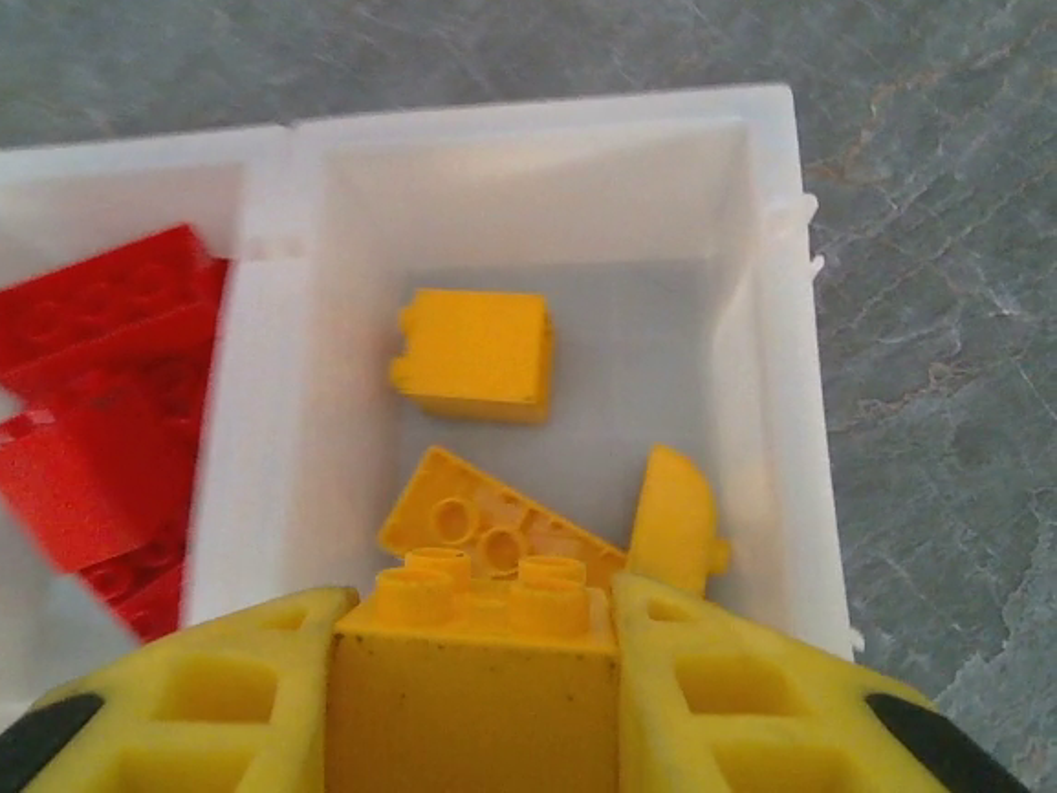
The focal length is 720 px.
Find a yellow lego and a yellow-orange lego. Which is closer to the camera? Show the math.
Yellow lego: at (477, 361), depth ~ 20.0 cm
Yellow-orange lego: at (468, 684), depth ~ 7.4 cm
Depths: 7.4 < 20.0
Answer: yellow-orange lego
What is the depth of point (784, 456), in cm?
13.9
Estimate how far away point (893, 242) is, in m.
0.223
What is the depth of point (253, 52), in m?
0.296
